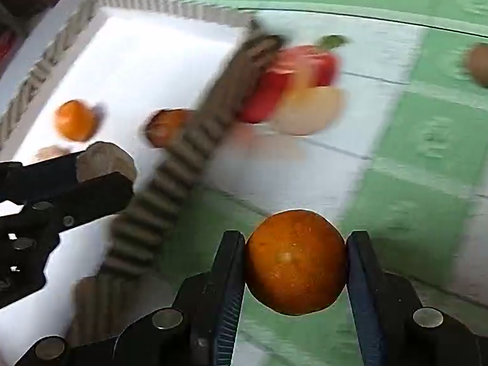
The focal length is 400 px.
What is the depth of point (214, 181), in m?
0.23
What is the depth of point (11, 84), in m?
2.58
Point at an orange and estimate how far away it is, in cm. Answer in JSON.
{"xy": [293, 253], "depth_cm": 10.8}
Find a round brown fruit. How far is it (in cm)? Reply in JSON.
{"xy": [485, 66], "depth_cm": 17.8}
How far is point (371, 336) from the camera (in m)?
0.08
